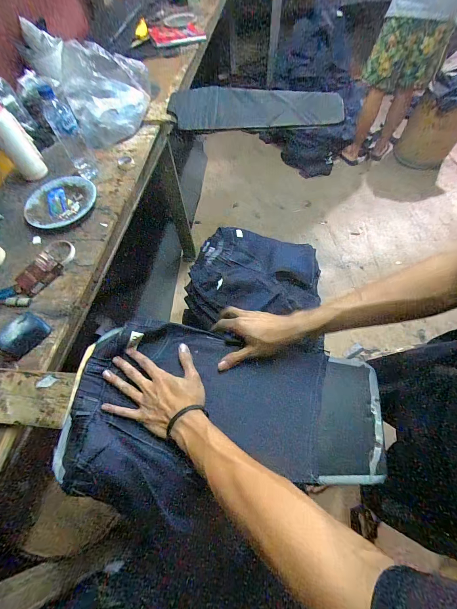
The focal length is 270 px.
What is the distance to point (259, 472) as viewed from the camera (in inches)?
11.83

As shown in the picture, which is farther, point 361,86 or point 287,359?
point 361,86

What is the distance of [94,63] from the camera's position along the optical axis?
83.4 cm

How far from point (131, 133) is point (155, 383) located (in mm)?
939

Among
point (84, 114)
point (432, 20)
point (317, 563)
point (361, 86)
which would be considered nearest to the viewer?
point (317, 563)

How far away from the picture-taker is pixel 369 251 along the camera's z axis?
1855 mm

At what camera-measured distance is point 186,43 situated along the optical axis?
156.9 cm

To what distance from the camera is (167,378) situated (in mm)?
441

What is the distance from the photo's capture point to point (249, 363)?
0.487 metres

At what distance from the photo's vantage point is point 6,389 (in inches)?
19.46

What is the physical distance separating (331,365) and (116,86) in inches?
42.67

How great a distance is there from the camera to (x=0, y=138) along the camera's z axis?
762 millimetres

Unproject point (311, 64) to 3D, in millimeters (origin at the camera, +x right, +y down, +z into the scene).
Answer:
(520, -1491, 1689)

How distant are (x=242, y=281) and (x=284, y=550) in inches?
33.34

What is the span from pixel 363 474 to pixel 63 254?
81.0 centimetres

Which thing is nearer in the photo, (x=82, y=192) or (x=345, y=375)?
(x=345, y=375)

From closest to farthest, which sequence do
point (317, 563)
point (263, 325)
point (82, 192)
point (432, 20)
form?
point (317, 563) < point (263, 325) < point (82, 192) < point (432, 20)

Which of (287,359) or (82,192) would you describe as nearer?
(287,359)

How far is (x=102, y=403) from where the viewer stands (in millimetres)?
448

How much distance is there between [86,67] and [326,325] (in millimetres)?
1050

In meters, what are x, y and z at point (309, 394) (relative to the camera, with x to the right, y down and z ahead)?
(0.140, 0.155, 0.463)

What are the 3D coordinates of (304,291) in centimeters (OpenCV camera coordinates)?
(30.6, -5.0, 107.8)

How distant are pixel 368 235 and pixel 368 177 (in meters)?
0.713
